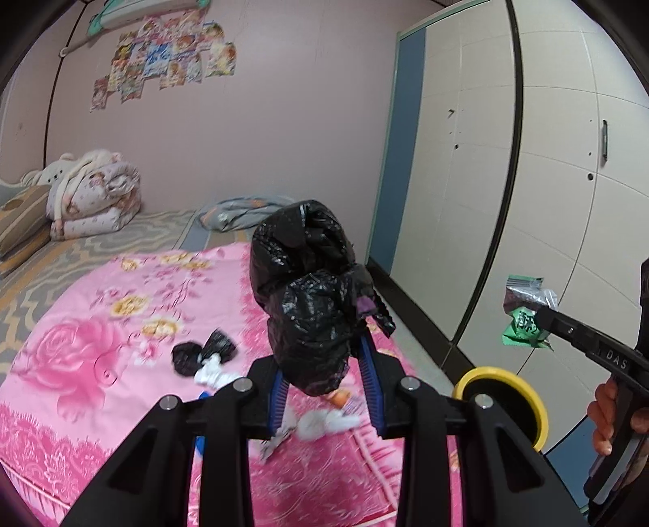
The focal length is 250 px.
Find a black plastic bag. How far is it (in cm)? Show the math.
Position in the image: (307, 279)
Opposite edges: (269, 318), (366, 270)
Apparent span = sqrt((366 - 269)^2 + (318 - 270)^2) = 108 px
True span ≈ 4.3 cm
Distance from the camera = focal length * true span / apparent span = 250 * 4.3 / 108 = 10.0 cm
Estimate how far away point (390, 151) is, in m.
1.63
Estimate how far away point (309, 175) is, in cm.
167.6
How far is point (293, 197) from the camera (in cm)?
172.5
